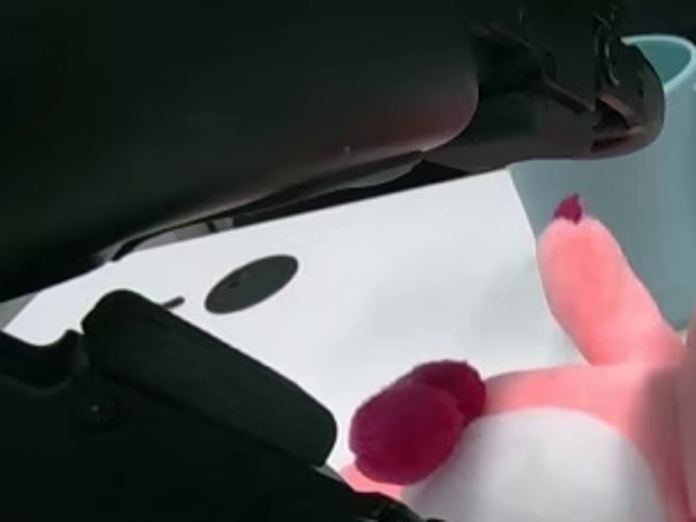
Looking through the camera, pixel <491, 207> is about 499 mm away.
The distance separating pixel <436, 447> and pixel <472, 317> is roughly 232 mm.
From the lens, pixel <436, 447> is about 178 mm away.
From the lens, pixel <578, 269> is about 214 mm away.
